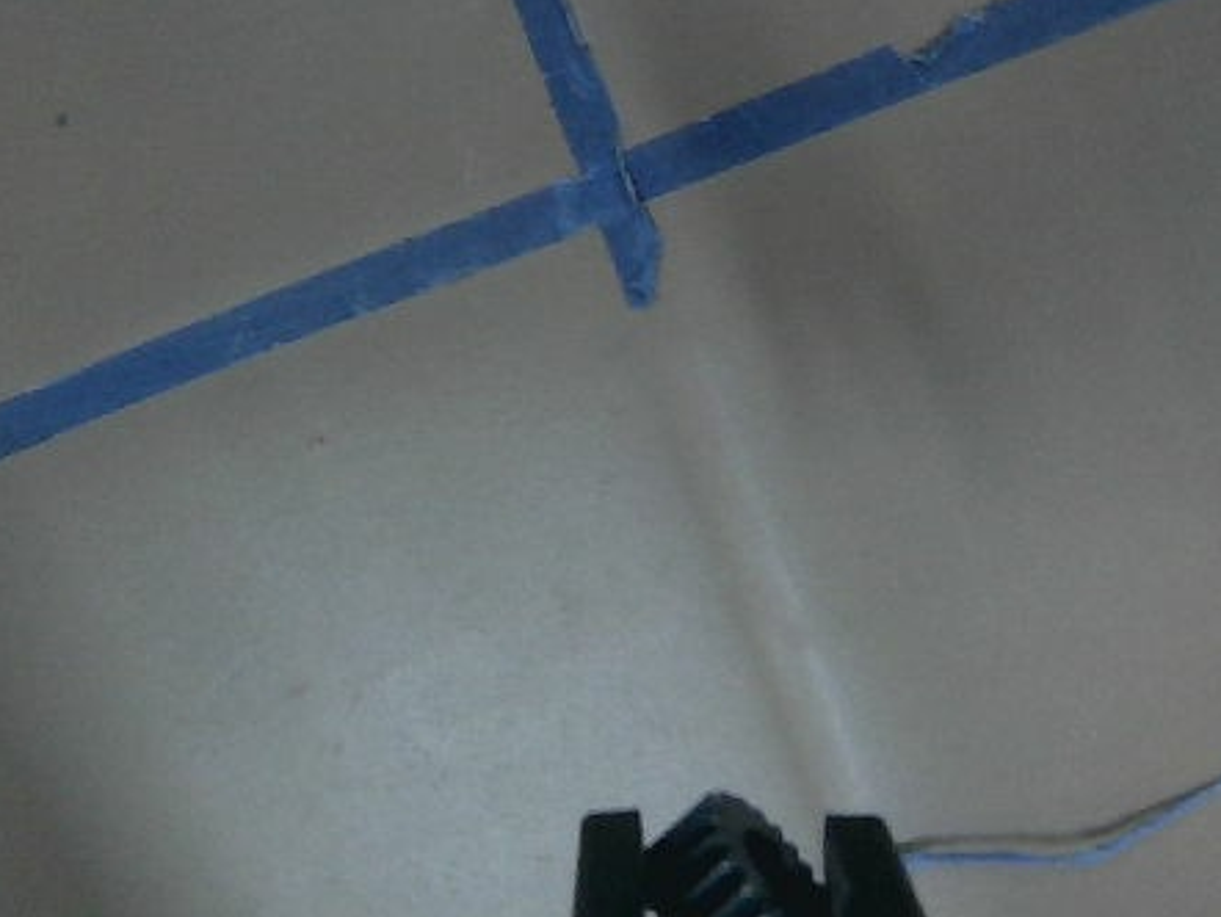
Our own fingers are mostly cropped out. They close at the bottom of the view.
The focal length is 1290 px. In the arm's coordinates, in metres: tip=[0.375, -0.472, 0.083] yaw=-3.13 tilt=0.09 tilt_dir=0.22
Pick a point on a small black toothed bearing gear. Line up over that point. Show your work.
Small black toothed bearing gear: at (738, 904)
Going straight down, the gripper lands at: (732, 896)
Gap right in the picture ≈ 0.000 m
Gap up in the picture ≈ 0.005 m
Picture right, in the arm's axes = (cos(yaw), sin(yaw)) = (cos(-3.13), sin(-3.13)) = (-1.000, -0.012)
Picture up, in the arm's axes = (-sin(yaw), cos(yaw)) = (0.012, -1.000)
Move = gap right · picture right + gap up · picture up = 0.000 · (-1.000, -0.012) + 0.005 · (0.012, -1.000) = (0.000, -0.005) m
Target = tip + move = (0.375, -0.472) + (0.000, -0.005) = (0.375, -0.477) m
Length of the move = √(0.000² + (-0.005)²) = 0.005 m
Lined up already (within 0.02 m)? 0.005 < 0.02, so yes
